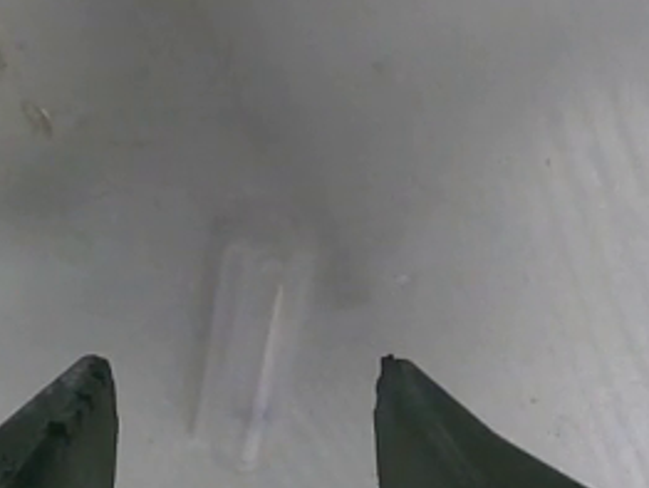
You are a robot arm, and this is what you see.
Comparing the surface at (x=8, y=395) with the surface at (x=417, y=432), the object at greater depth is the surface at (x=8, y=395).
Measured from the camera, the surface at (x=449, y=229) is 0.16 m away.
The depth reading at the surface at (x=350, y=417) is 0.17 m.
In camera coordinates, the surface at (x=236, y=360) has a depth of 0.17 m.
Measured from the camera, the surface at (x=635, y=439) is 0.17 m away.
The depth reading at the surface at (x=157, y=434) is 0.18 m.
